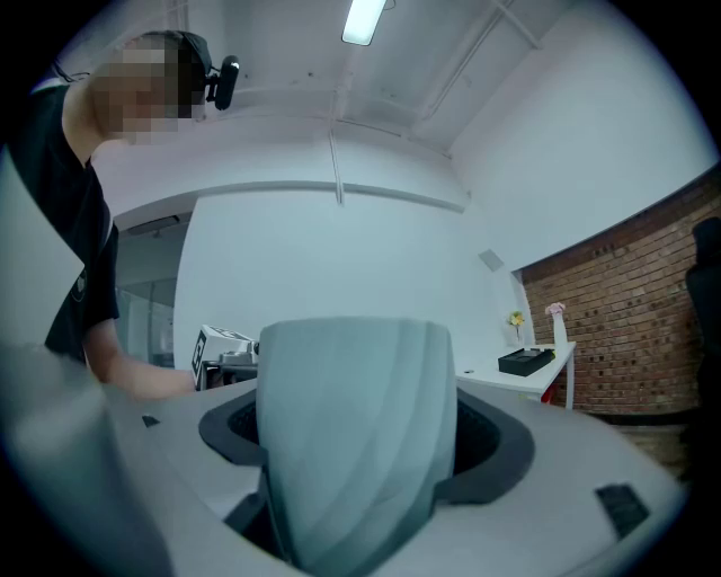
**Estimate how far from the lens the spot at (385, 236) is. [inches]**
44.2

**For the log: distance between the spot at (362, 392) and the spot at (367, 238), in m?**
1.091

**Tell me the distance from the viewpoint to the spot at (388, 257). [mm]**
1080

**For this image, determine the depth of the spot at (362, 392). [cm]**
6.0

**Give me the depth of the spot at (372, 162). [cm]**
123.2

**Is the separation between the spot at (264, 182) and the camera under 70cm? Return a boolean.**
false

